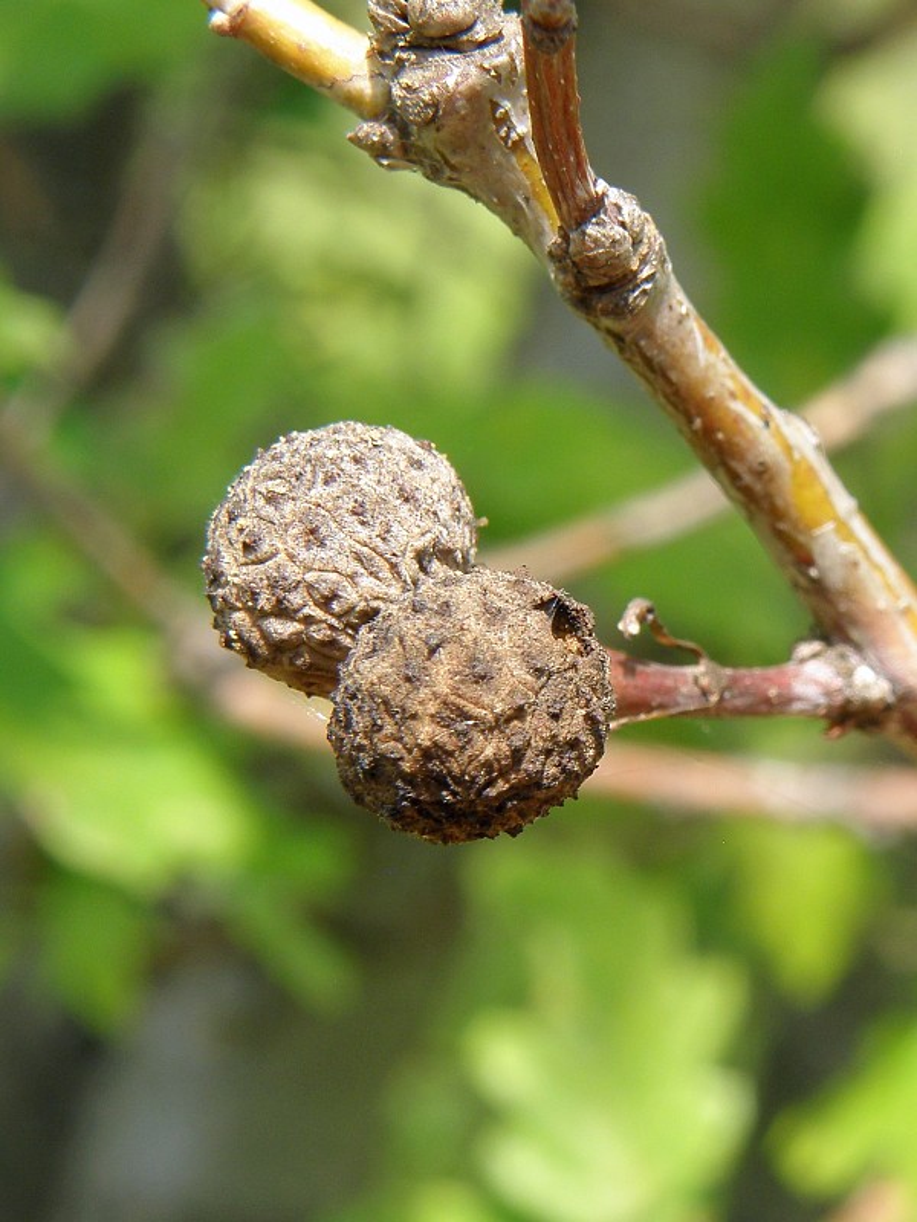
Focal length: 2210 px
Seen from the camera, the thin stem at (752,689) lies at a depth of 13.6 cm.
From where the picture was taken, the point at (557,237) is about 12.8 cm away.
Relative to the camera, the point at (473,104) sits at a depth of 12.7 cm.
